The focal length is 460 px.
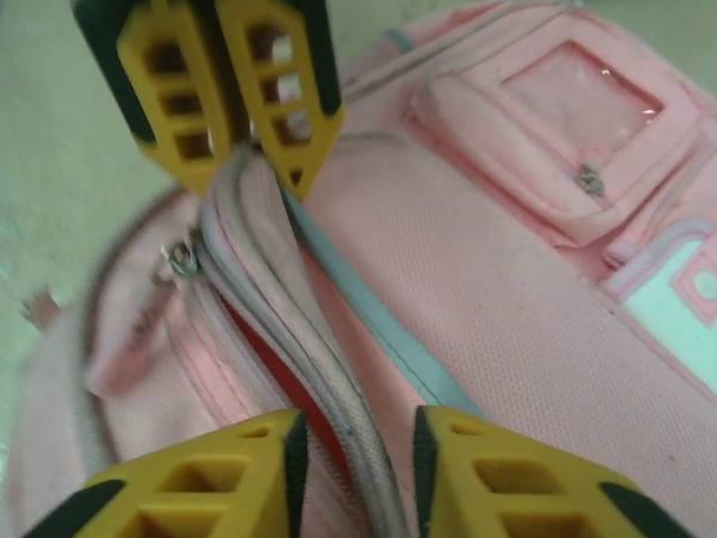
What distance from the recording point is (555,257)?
19.4cm

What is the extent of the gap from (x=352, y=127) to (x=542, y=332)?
124 mm

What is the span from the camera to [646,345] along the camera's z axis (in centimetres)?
17.8

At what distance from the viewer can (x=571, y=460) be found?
0.228 feet

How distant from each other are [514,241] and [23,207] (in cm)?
25.8

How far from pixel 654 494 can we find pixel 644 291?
0.258 feet

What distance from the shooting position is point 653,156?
23.1 cm

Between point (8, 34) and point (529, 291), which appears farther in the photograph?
point (8, 34)

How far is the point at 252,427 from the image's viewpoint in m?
0.08

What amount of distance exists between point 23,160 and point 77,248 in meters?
0.07

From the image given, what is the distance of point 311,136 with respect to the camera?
13.1 centimetres

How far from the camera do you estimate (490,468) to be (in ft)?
0.23

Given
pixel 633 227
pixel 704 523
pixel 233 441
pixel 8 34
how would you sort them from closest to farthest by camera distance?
pixel 233 441 → pixel 704 523 → pixel 633 227 → pixel 8 34

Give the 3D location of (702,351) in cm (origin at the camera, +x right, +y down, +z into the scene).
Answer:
(13.9, 3.4, 18.4)

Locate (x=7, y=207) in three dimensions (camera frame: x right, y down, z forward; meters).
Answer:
(-0.192, -0.034, 0.251)

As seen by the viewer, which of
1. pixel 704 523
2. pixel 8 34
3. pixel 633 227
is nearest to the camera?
pixel 704 523

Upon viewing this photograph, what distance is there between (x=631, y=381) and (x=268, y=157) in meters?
0.15

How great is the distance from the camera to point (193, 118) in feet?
0.39

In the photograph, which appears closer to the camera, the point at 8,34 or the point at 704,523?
the point at 704,523

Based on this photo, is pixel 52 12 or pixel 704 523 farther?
pixel 52 12

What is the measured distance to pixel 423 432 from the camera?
0.09 metres

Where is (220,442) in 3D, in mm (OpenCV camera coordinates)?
(-22, 28, 75)

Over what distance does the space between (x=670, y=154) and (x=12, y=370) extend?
1.116 feet
